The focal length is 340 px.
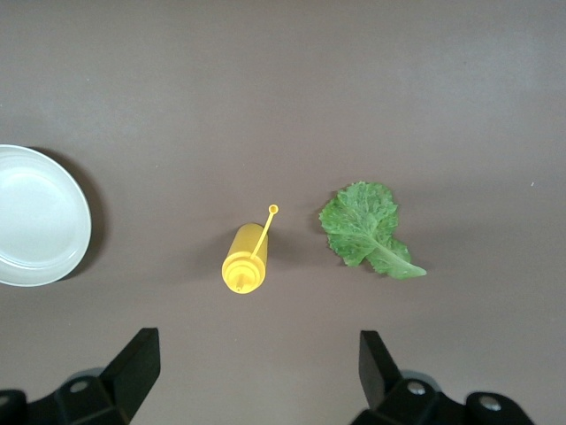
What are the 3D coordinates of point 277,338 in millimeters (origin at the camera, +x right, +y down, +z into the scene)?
(-13, 199, 545)

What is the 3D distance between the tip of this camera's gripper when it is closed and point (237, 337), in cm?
40.8

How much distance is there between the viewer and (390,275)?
530 mm

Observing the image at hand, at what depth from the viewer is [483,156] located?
0.496 meters

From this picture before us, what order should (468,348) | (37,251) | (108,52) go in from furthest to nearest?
(468,348) > (37,251) > (108,52)

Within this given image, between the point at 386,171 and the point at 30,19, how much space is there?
1.687 ft

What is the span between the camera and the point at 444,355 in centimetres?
56.2

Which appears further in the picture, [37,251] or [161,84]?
[37,251]

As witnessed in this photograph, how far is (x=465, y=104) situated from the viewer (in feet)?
1.575

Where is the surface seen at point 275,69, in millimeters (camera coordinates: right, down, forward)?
(-13, -195, 462)

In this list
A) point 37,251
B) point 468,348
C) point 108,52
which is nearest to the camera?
point 108,52

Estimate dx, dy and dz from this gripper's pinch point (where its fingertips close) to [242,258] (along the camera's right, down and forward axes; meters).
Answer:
(-0.035, -0.012, 0.203)

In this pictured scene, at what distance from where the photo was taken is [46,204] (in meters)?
0.482

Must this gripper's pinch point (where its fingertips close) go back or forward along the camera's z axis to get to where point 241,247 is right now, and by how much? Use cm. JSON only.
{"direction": "forward", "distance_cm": 23.2}

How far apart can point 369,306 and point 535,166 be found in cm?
32.5

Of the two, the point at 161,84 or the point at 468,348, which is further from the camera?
the point at 468,348

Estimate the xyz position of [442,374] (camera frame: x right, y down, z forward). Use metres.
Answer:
(0.264, 0.270, 0.569)

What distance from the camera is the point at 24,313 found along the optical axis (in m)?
0.521

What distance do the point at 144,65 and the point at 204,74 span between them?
8.1cm

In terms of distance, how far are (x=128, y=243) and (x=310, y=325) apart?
30.6 cm

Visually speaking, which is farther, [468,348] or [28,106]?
[468,348]

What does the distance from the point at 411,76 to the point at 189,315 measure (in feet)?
1.572

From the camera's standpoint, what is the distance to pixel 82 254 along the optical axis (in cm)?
48.2

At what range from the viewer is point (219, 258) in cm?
51.4

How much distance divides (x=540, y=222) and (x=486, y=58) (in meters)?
0.260

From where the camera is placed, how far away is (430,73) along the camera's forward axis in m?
0.469

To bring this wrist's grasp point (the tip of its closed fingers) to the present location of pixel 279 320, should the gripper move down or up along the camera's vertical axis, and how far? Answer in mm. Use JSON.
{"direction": "down", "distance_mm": 109}
